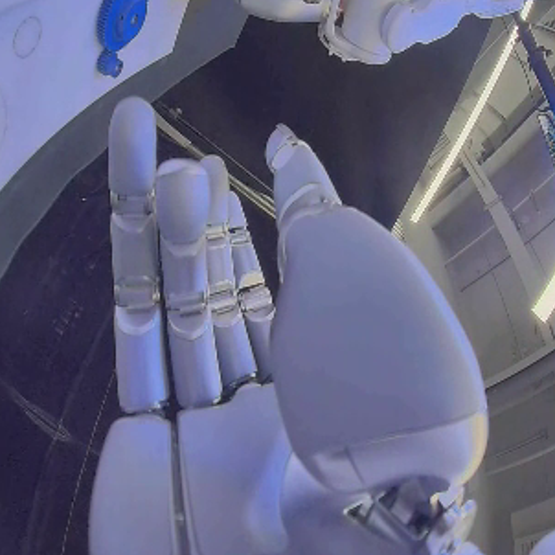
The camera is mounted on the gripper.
**Question:** I'd like the distance from the camera to the spot at (342, 175).
**Answer:** It's roughly 1.14 m from the lens.

**Question:** Is the spot at (521, 114) less than 0.9 m away from where the picture was taken? Yes or no?
**Answer:** no

**Question:** For this image, determine the depth of the spot at (506, 375).
**Answer:** About 1.21 m from the camera.

**Question:** I need to know which of the spot at (498, 215) and the spot at (443, 215) is farther from the camera.
**Answer:** The spot at (443, 215) is the more distant one.

